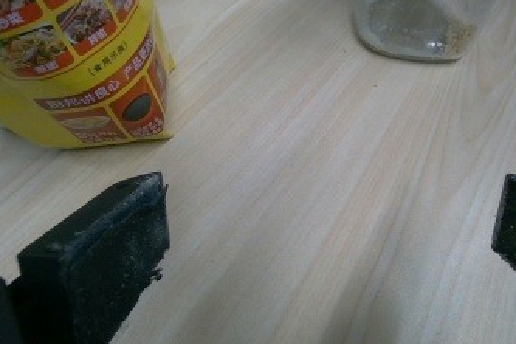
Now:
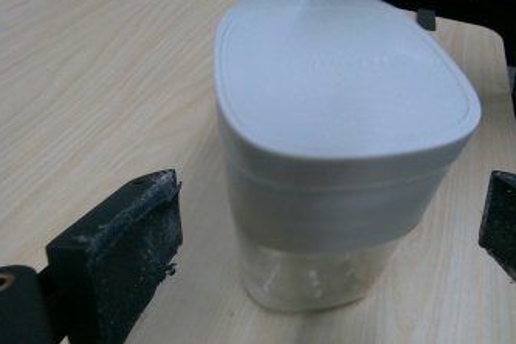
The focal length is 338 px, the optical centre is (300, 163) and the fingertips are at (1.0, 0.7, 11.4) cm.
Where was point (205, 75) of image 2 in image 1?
out of view
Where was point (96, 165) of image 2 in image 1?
out of view
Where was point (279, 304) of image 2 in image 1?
[384, 47]
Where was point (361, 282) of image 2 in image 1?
[452, 44]
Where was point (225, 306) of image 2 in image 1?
[340, 45]
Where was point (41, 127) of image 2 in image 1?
out of view
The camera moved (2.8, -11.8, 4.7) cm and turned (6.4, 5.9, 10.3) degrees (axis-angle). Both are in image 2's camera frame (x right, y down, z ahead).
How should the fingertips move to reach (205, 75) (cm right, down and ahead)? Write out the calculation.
Match in image 1: out of view, so can't triangulate
Depth: about 28.5 cm
Right of the camera = (x - centre x) * depth / focal length = (205 - 300) * 28.5 / 338 = -8.0 cm
Down from the camera = (y - centre y) * depth / focal length = (75 - 163) * 28.5 / 338 = -7.4 cm
Offset = (right, down, depth) - fingertips = (-8.0, -7.4, 28.5) - (1.0, 0.7, 11.4) = (-9.0, -8.1, 17.1) cm
Is that point where the fingertips would close? no
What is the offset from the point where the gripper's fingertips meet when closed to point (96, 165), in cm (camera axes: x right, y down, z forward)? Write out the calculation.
Match in image 1: out of view, so can't triangulate
Depth: about 21.4 cm
Right of the camera = (x - centre x) * depth / focal length = (96 - 300) * 21.4 / 338 = -12.9 cm
Down from the camera = (y - centre y) * depth / focal length = (165 - 163) * 21.4 / 338 = 0.1 cm
Offset = (right, down, depth) - fingertips = (-12.9, 0.1, 21.4) - (1.0, 0.7, 11.4) = (-13.9, -0.6, 10.0) cm
Is that point where the fingertips would close? no
